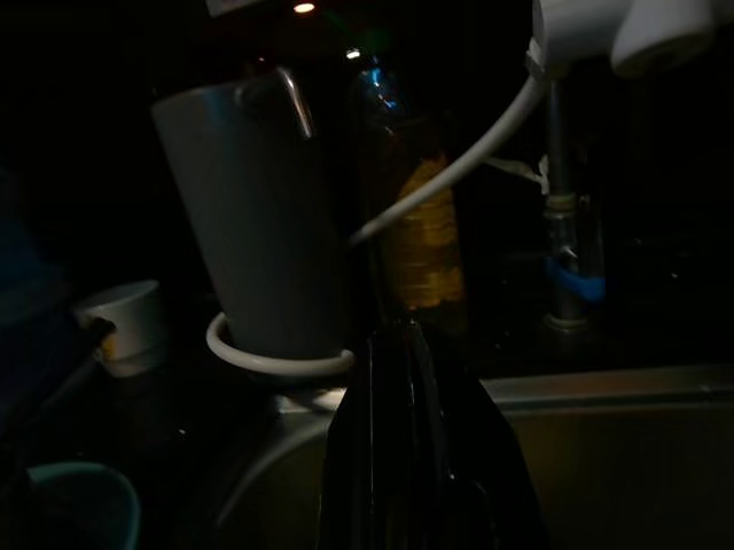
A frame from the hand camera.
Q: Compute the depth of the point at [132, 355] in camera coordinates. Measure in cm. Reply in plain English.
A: From the viewpoint of this photo, the point at [132, 355] is 46.4 centimetres away.
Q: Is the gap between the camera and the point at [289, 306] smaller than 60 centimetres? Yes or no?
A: yes
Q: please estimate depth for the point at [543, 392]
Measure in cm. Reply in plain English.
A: The distance from the camera to the point at [543, 392] is 35.2 centimetres.
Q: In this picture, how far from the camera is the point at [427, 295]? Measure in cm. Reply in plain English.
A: The camera is separated from the point at [427, 295] by 41.1 centimetres.
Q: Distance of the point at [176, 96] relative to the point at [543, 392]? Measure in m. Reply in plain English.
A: The distance from the point at [543, 392] to the point at [176, 96] is 0.343 metres.
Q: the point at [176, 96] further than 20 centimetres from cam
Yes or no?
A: yes
